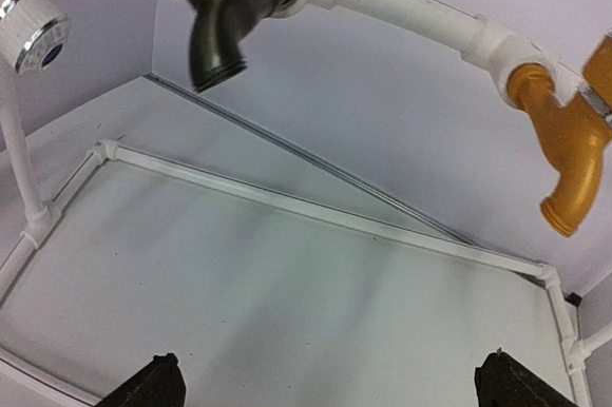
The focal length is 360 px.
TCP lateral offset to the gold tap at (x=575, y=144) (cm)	right by 10.2
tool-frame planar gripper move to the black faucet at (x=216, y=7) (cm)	left by 4.1, up by 9.7
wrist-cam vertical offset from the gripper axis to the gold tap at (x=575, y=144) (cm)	up by 5.0
